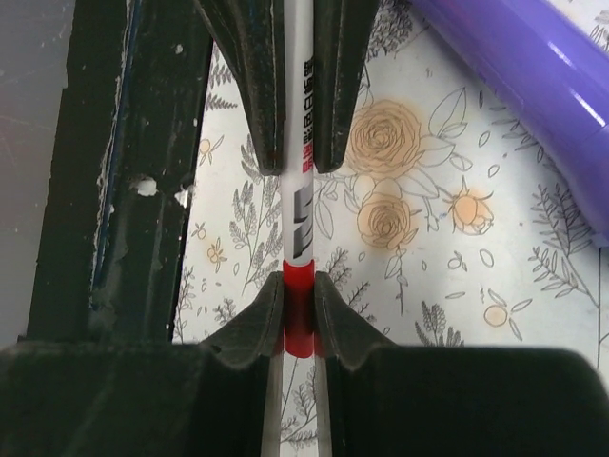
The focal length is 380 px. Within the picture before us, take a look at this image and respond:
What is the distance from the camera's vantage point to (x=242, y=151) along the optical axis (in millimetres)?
213

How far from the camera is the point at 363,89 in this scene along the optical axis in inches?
7.56

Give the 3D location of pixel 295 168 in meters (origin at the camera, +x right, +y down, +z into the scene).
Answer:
(-0.003, -0.018, 0.105)

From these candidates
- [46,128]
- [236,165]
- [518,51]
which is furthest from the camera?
[46,128]

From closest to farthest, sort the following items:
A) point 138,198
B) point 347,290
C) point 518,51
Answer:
1. point 518,51
2. point 347,290
3. point 138,198

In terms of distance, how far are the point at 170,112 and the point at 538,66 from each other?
0.20 m

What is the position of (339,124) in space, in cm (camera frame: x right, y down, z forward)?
(0.9, -2.7, 9.4)

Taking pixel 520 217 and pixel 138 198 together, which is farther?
pixel 138 198

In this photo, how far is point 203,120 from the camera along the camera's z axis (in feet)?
0.73

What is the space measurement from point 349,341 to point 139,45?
0.826 ft

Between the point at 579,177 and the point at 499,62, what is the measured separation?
5.3cm

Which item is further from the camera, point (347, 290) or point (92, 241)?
point (92, 241)

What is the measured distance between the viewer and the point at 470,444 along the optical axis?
30mm

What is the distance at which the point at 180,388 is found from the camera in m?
0.04

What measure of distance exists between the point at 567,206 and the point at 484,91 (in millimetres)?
63

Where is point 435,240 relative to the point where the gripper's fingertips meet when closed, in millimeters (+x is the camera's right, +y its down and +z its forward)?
(62, -15, 26)

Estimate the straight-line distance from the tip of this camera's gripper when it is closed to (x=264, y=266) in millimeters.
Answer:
58

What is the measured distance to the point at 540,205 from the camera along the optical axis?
16.1 centimetres

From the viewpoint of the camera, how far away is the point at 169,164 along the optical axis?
233mm

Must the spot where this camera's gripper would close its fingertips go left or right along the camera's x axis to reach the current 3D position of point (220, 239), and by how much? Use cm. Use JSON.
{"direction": "left", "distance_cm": 4.7}

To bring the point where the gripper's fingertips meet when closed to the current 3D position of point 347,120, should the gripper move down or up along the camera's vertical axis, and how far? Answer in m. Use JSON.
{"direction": "up", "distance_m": 0.047}

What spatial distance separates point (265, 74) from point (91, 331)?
0.23 metres

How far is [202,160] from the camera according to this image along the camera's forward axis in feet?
0.72

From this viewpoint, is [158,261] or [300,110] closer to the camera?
[300,110]

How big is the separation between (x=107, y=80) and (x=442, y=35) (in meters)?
0.21

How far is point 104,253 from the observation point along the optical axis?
0.24 m

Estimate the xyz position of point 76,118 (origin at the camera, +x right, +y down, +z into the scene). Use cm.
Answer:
(-16.0, -8.0, 25.9)
